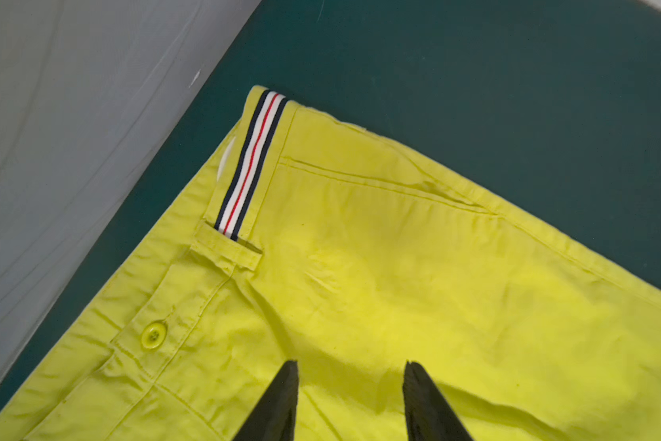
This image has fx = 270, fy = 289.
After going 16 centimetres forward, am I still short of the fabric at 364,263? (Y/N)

N

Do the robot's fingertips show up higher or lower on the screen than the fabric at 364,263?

lower

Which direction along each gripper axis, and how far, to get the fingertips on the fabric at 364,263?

right by 1.0 centimetres, then down by 2.2 centimetres, then forward by 10.3 centimetres

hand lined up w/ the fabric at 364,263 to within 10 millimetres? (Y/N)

N

